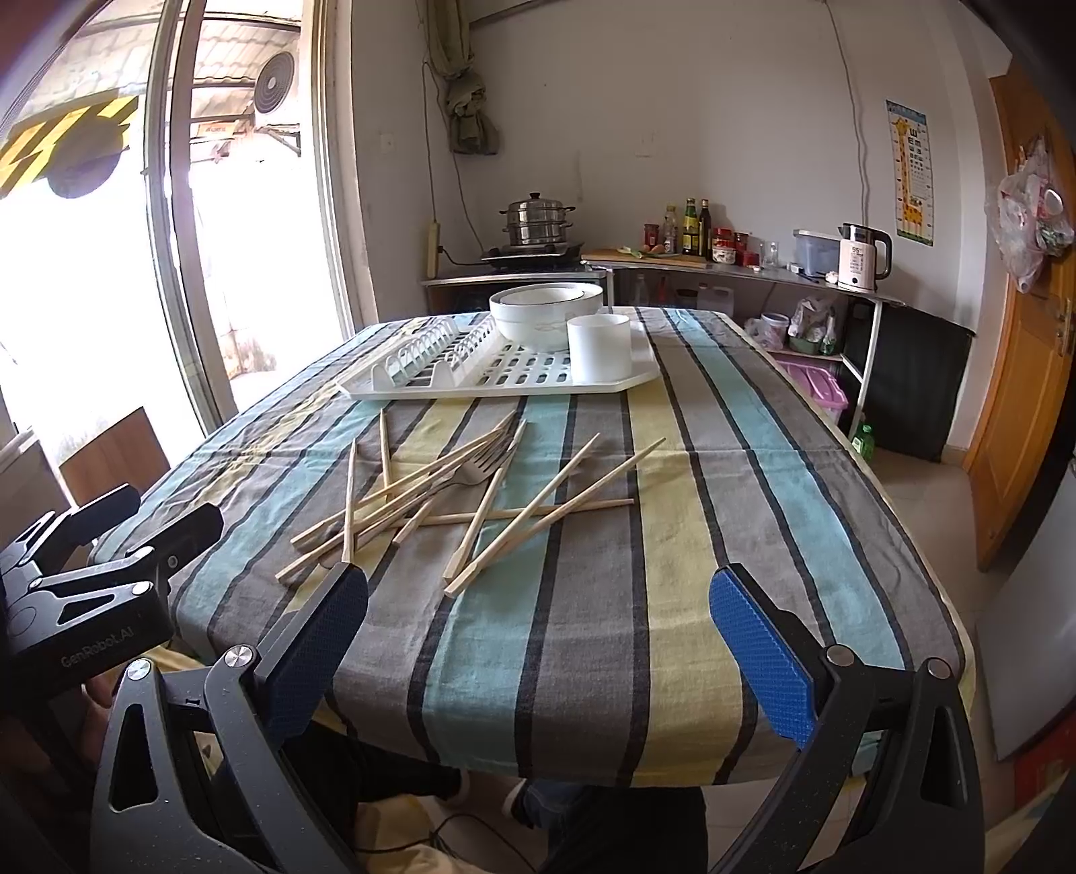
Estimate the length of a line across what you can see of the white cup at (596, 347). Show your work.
True size: about 6.4 cm
Edge pixels: (570, 350), (631, 345)
Apparent size = sqrt((631 - 570)^2 + (350 - 345)^2) = 61 px
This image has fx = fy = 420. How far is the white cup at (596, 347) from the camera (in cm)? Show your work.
Depth = focal length * true size / apparent size = 420 * 6.4 / 61 = 44.1 cm
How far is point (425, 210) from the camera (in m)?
1.43
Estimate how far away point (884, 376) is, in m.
1.28
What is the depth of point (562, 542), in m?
0.25
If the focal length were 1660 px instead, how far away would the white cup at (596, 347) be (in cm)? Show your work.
Depth = focal length * true size / apparent size = 1660 * 6.4 / 61 = 174.2 cm
